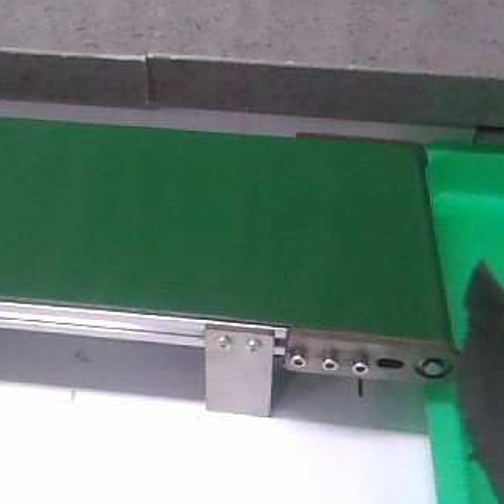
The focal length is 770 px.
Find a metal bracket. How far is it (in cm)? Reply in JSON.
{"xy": [238, 353], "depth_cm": 38.0}
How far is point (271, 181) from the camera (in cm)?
45.2
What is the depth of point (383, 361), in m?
0.367
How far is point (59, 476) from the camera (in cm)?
38.8
